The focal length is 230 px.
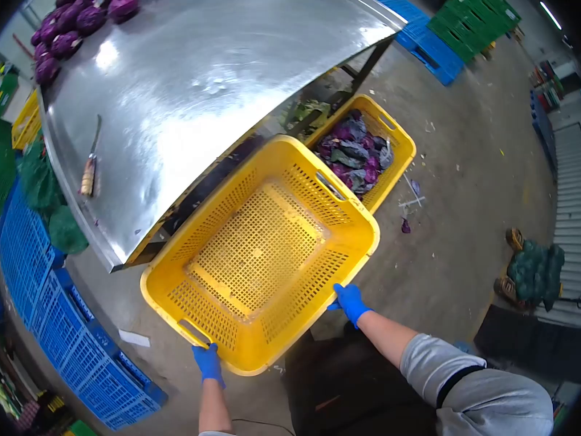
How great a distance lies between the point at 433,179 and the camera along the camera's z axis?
63.05 inches

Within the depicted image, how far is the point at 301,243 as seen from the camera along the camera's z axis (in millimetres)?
889

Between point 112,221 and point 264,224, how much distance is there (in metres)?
0.573

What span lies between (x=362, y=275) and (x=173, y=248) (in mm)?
1178

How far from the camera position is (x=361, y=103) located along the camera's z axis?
109.8 centimetres

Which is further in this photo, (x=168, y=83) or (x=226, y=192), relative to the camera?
(x=226, y=192)

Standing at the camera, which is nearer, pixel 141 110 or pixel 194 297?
pixel 141 110

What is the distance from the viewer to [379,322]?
400 mm

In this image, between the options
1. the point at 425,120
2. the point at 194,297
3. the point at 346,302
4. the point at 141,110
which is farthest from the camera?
the point at 425,120

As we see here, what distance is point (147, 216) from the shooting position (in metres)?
0.371

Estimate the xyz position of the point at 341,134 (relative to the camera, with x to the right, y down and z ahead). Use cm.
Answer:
(29.9, -48.3, 121.5)

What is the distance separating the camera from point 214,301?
799mm

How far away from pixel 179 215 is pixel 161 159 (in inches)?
16.63

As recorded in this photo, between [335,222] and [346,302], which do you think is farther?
[335,222]

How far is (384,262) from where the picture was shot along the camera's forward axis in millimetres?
1395

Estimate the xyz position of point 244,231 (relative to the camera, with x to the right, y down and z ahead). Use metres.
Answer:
(-0.176, 0.051, 0.841)

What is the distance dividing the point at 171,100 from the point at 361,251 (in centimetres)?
64.5

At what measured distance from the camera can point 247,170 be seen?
24.36 inches

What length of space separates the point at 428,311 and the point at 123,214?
2037 mm

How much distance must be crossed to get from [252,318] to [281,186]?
0.548 meters

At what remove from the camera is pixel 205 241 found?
0.800m

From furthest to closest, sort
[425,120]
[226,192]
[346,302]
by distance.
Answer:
[425,120], [226,192], [346,302]

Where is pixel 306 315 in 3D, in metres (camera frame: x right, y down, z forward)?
(0.047, 0.281, 0.600)
